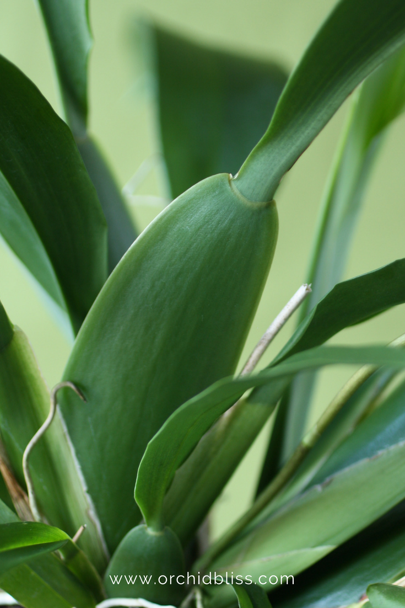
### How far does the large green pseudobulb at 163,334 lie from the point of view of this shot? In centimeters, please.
13.0 centimeters, roughly.

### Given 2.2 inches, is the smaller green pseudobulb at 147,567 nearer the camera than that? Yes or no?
No

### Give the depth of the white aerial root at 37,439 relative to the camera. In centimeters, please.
Somewhere near 13.7 centimeters.

